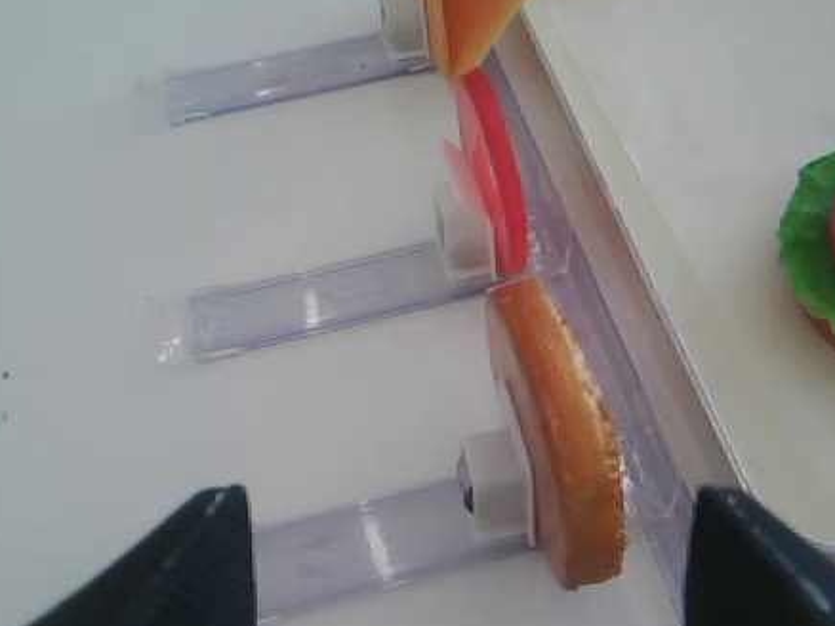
Operator: how long the bun at <567, 424> is?
Robot: 3.6 in
Operator: What is the distance between the camera and the bun at <567, 424>?
Robot: 9.8 in
